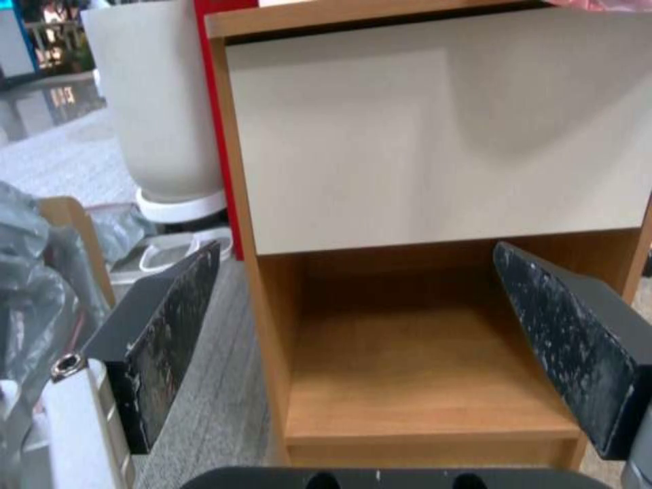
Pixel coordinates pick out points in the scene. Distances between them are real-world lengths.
est. distance point (523, 356) to point (372, 432)	9.8 inches.
point (384, 96) range from camera	10.6 inches.
point (366, 96) vs point (551, 356) closest	Point (551, 356).
camera-to-point (372, 432) distance	16.7 inches.
point (326, 190) or point (523, 356) farther away	Point (523, 356).
point (303, 358) camera range	20.5 inches.
